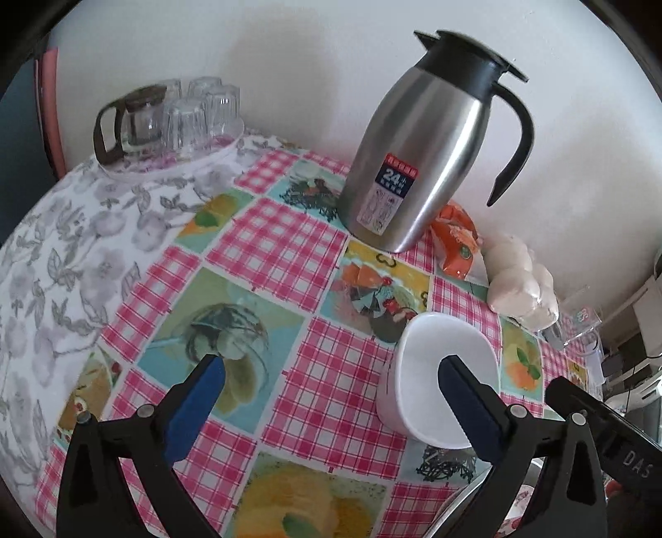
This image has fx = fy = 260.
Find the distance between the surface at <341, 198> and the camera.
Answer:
316 mm
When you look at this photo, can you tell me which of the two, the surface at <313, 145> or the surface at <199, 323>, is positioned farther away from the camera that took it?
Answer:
the surface at <313, 145>
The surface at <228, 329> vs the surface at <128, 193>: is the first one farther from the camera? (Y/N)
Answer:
N
